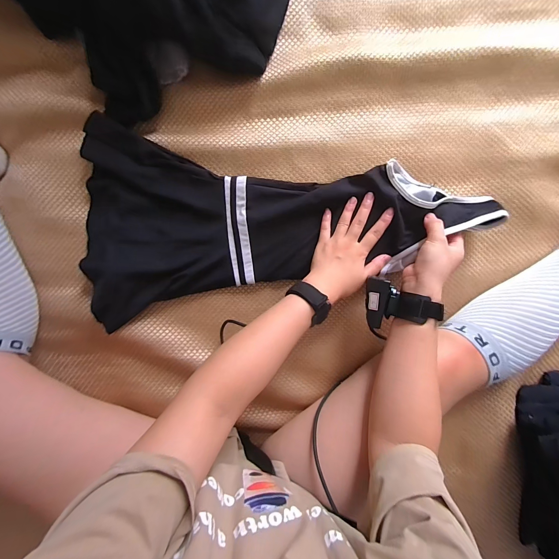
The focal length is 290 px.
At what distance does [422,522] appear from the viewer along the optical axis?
9.66 inches

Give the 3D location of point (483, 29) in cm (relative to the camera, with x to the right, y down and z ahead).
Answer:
(30.4, -37.2, 42.7)

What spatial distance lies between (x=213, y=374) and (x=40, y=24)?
1.788ft

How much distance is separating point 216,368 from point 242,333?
0.159ft

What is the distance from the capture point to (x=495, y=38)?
425 millimetres

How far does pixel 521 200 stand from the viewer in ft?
1.473

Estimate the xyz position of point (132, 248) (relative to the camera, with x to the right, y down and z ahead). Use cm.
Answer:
(-21.9, -4.6, 42.8)

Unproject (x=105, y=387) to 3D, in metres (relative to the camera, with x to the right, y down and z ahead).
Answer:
(-0.294, 0.182, 0.484)

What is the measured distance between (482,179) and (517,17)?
0.787ft

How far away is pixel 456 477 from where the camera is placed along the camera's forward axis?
1.532ft

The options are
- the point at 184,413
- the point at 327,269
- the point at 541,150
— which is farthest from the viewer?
the point at 541,150

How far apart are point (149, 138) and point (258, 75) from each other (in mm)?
188

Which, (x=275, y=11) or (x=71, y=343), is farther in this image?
(x=71, y=343)

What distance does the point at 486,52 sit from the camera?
1.383 ft

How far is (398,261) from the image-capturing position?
16.49 inches

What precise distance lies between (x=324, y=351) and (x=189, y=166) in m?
0.362

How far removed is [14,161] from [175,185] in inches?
10.80

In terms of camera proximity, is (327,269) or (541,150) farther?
(541,150)

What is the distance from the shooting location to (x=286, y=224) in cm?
44.4

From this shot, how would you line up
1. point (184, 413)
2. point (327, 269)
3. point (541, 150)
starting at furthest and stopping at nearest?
point (541, 150)
point (327, 269)
point (184, 413)

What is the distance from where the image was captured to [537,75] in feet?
1.422

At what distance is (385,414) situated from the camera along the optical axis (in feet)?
1.146

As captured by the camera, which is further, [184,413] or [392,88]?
[392,88]
